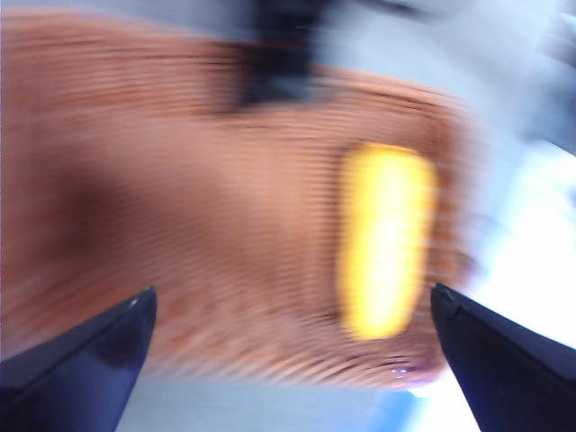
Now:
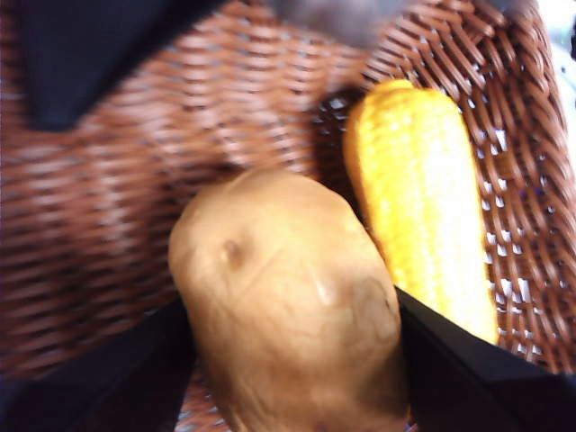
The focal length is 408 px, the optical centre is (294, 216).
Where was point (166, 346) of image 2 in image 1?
on the gripper
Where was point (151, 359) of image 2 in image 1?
on the gripper
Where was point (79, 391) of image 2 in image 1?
on the gripper
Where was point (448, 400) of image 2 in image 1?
on the gripper
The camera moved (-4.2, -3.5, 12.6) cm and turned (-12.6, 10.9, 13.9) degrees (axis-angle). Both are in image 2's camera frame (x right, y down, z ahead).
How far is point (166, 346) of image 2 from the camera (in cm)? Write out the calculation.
Match in image 1: it moves with the camera, so can't triangulate
Estimated depth ≈ 10.6 cm
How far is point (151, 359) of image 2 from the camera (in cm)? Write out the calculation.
Match in image 1: it moves with the camera, so can't triangulate
Estimated depth ≈ 9.8 cm
